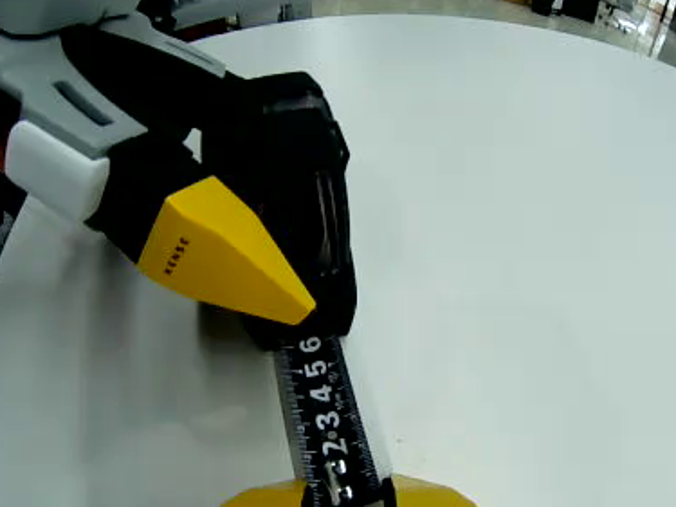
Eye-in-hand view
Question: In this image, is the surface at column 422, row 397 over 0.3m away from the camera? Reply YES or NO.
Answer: NO

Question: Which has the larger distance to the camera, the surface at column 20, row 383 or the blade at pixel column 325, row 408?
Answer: the surface at column 20, row 383

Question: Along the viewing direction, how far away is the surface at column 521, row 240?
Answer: 0.184m

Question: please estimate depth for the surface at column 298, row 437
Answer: 0.111m

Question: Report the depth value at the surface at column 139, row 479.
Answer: 0.115m

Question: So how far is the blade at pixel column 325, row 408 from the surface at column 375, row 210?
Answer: 0.112m

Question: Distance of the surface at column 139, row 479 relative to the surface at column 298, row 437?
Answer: 0.071m

